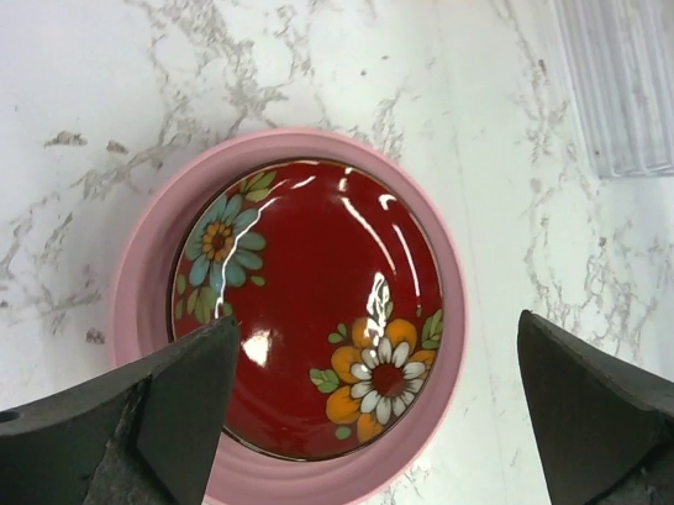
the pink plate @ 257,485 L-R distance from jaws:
5.7 centimeters left
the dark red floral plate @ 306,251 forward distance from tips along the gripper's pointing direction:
9.3 centimeters
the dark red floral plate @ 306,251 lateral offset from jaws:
3.8 centimeters left
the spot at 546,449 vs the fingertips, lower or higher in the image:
lower
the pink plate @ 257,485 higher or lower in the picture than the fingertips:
lower
